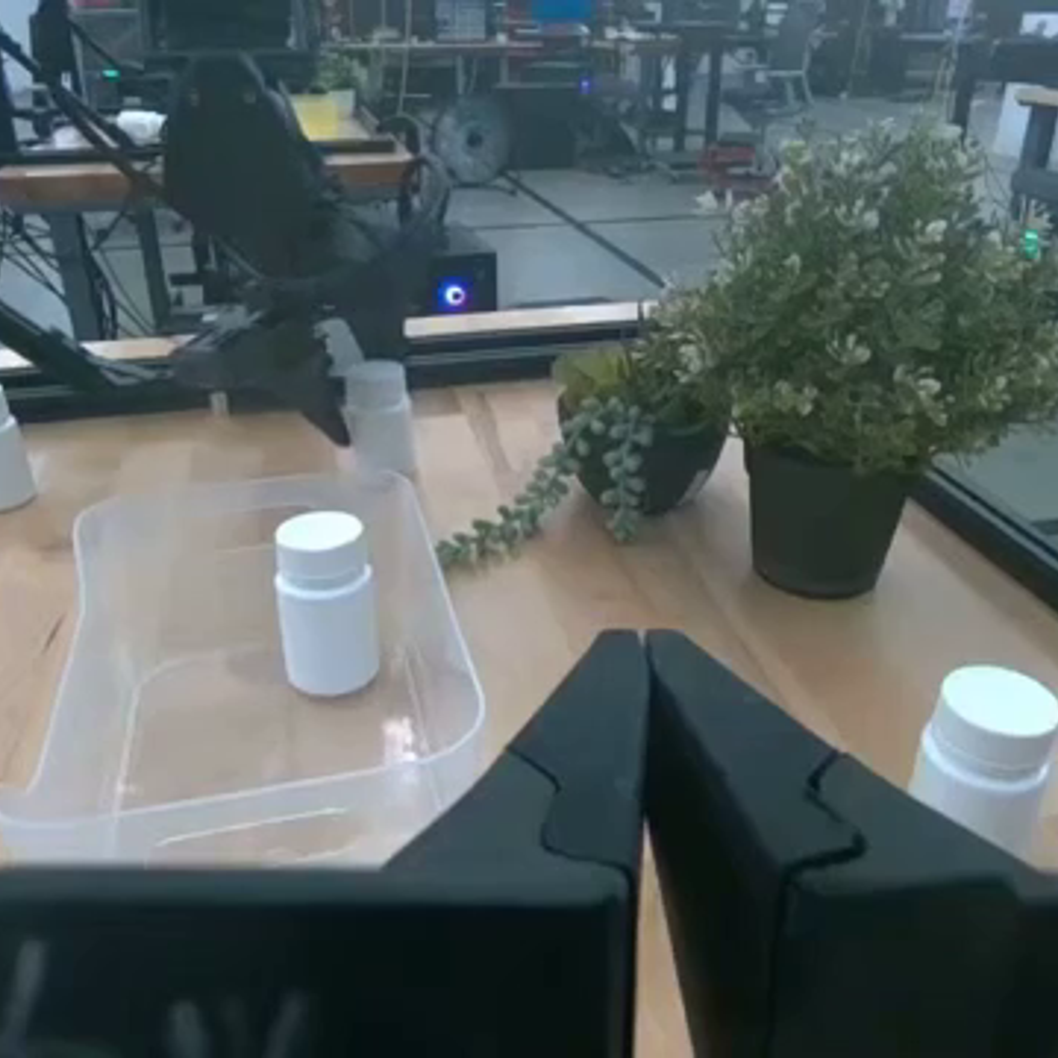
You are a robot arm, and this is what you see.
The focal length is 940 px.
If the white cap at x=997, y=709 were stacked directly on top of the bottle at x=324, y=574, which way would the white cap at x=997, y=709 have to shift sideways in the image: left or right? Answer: left
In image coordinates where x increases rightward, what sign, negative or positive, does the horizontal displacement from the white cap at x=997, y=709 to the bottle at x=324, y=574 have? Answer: negative
